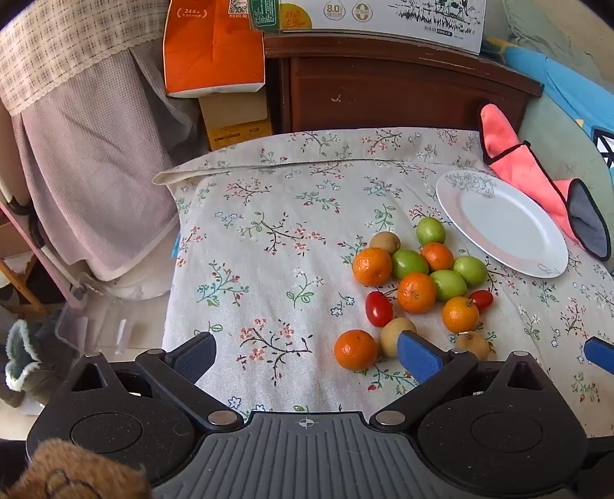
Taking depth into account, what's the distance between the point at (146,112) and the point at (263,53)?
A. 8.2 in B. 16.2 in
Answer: A
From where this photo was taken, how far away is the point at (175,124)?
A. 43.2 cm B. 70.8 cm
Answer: A
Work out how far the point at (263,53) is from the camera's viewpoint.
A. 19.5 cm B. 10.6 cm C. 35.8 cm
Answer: C
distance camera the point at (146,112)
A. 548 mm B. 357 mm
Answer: B
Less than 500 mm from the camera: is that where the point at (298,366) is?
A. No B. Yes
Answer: B
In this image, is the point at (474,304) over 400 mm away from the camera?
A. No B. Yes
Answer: A
